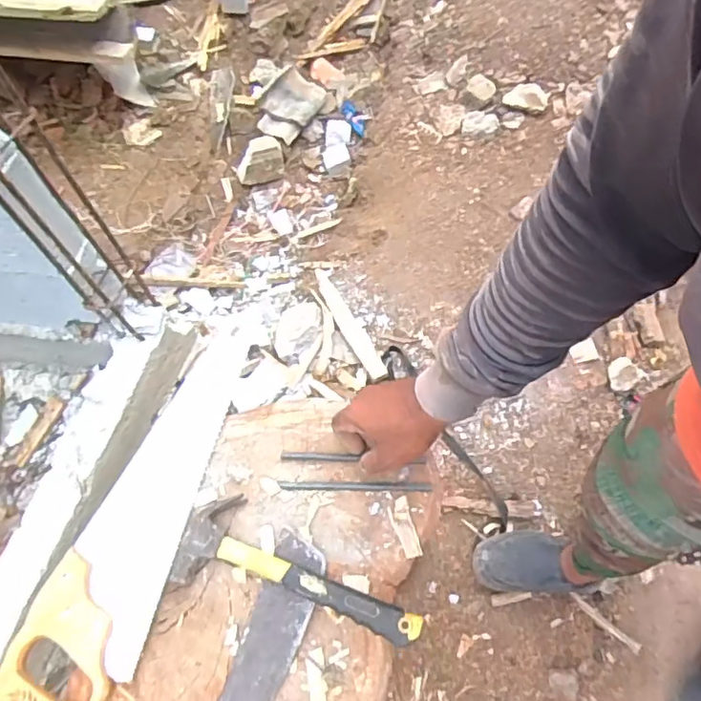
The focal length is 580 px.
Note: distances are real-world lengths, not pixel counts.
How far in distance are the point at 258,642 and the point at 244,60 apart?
167.3 centimetres

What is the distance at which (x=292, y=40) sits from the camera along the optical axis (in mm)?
1885

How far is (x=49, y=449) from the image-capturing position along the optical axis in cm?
117.8

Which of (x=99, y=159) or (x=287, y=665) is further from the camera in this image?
(x=99, y=159)

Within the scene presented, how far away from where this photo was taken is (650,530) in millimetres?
648

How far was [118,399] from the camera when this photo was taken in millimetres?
1033

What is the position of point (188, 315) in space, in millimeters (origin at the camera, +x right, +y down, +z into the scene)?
(-394, -85, 1420)

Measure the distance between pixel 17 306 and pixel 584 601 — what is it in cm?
120.7

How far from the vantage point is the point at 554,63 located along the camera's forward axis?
1.587m

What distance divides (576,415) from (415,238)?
1.858 feet

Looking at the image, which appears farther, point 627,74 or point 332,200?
point 332,200

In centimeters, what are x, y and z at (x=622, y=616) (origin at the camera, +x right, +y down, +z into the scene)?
(54.8, 53.6, 117.7)

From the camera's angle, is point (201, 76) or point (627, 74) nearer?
point (627, 74)

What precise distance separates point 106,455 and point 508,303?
2.640ft

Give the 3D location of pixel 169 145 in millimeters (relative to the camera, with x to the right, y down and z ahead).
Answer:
(-487, -551, 1570)

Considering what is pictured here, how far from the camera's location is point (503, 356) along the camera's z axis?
505 millimetres

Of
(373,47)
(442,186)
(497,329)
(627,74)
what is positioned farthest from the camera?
(373,47)

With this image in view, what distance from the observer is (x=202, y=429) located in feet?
3.807

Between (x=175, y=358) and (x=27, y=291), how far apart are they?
0.299 m

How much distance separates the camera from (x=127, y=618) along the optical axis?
1.952ft

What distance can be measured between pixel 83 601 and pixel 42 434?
2.293 feet

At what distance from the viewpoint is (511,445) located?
1.257 metres

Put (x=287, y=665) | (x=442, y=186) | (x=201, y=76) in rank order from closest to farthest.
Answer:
1. (x=287, y=665)
2. (x=442, y=186)
3. (x=201, y=76)
